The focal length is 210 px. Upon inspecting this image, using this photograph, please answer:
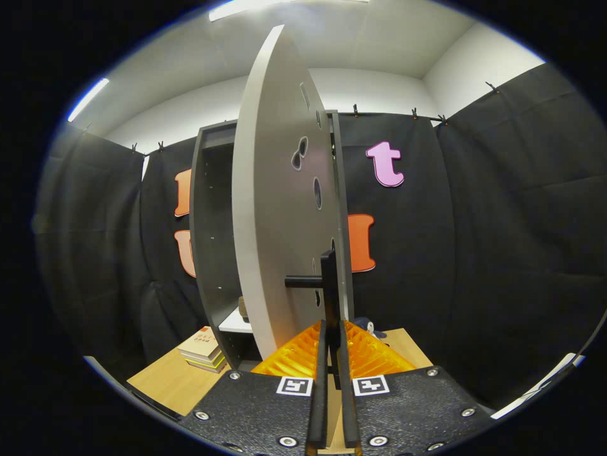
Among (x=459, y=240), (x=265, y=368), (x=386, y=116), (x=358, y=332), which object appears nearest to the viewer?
(x=265, y=368)

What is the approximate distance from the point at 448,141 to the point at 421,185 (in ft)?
1.22

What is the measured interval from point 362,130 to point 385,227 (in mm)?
597

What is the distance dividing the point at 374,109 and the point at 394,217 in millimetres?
871

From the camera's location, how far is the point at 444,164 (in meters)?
0.85

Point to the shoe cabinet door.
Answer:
(275,208)

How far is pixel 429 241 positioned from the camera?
0.84 metres

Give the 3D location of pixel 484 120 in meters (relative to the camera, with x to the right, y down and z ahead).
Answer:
(0.808, -0.610, 0.548)

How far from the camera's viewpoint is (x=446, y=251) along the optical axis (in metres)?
0.81

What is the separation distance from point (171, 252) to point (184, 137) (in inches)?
34.26

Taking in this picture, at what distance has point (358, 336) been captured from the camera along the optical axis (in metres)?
0.10

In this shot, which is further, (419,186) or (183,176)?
(183,176)

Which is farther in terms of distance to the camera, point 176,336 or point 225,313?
point 176,336

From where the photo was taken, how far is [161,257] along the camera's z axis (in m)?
0.97

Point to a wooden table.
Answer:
(174, 379)

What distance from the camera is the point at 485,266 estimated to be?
63.5 centimetres

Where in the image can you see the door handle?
[329, 285]

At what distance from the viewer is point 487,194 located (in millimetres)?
634

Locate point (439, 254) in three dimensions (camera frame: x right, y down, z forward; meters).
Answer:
(0.636, 0.143, 0.821)

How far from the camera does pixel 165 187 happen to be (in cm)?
104.8
